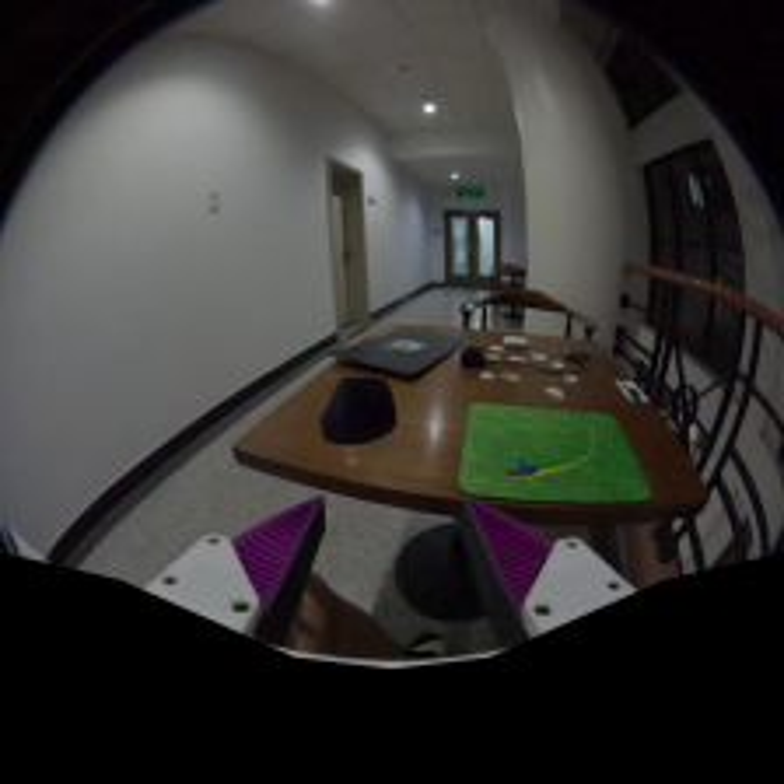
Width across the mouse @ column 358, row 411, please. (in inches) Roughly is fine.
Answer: 4 in
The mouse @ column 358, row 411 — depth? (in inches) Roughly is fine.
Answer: 16 in
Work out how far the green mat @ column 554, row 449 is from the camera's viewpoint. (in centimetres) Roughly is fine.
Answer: 36 cm
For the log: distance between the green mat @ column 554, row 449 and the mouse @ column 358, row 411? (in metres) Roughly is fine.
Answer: 0.27 m
